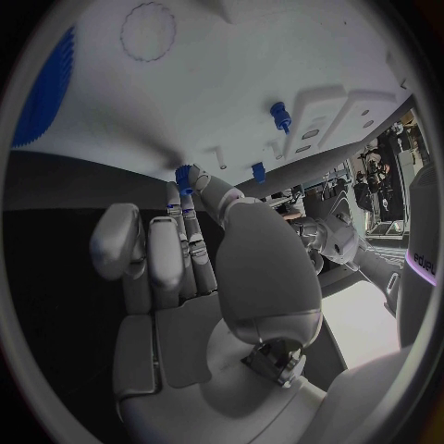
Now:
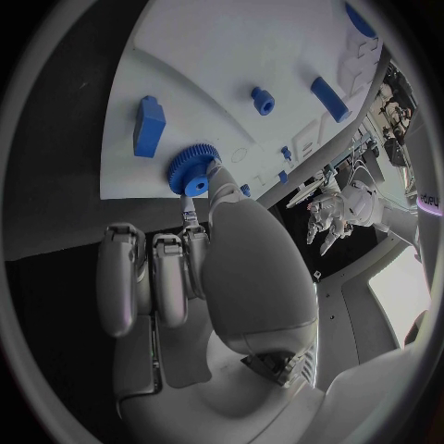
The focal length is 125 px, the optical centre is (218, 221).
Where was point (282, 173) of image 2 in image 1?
[258, 165]
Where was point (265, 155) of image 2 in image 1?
[235, 94]
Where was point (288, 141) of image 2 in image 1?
[291, 92]
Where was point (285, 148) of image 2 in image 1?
[281, 106]
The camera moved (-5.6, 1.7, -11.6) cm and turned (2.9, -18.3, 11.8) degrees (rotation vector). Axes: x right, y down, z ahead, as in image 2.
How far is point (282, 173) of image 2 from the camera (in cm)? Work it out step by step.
In image 1: (258, 165)
Lens distortion: too large to triangulate
Estimated depth ≈ 27.5 cm
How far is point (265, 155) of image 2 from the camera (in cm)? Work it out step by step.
In image 1: (235, 94)
Lens distortion: too large to triangulate
Estimated depth ≈ 18.0 cm
